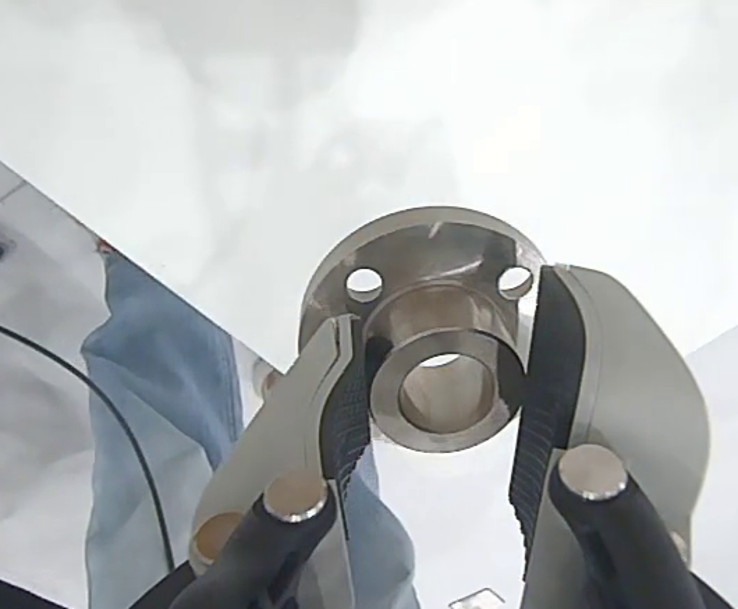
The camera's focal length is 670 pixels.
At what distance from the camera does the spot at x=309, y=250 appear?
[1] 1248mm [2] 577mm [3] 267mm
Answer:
3
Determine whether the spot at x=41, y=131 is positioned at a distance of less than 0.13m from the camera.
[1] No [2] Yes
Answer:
1
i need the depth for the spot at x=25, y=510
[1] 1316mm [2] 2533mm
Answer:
1
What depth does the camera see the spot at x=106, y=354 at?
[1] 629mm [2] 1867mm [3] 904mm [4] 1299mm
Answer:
1
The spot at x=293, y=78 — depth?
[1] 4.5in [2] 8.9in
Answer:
2
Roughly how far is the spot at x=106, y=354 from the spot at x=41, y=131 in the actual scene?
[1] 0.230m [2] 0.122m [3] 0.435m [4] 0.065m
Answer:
3
